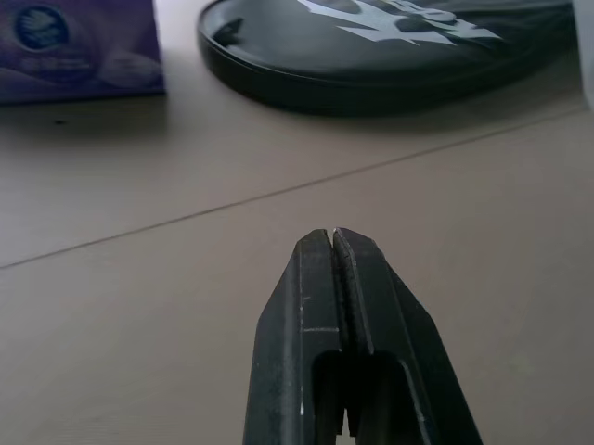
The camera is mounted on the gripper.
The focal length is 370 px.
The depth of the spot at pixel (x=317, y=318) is 0.062 meters.
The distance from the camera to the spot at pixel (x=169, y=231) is 0.158 meters.
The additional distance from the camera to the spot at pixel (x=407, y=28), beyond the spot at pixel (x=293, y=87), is 0.047 meters.
